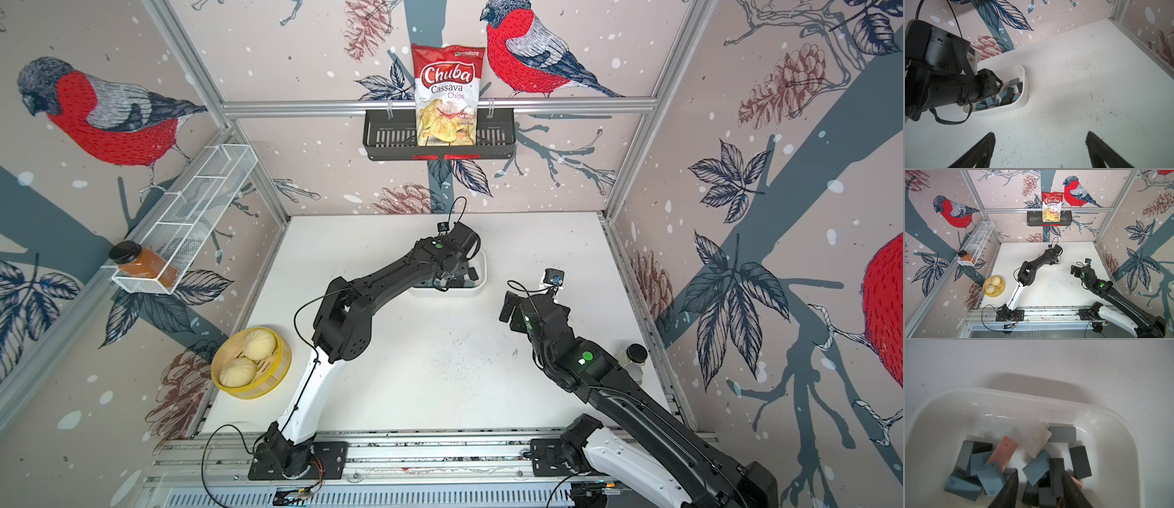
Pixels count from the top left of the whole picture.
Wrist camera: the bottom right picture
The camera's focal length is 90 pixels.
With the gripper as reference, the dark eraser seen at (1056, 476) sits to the right.
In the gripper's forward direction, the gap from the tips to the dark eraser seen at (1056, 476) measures 2.7 centimetres.
